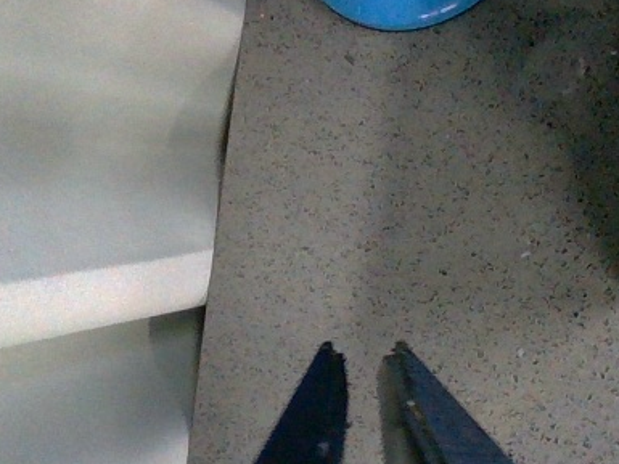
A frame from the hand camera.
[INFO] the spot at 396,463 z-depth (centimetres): 9.1
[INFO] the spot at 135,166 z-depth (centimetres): 37.5
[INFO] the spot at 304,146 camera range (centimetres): 37.3
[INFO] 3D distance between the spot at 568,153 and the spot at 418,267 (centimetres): 9.3
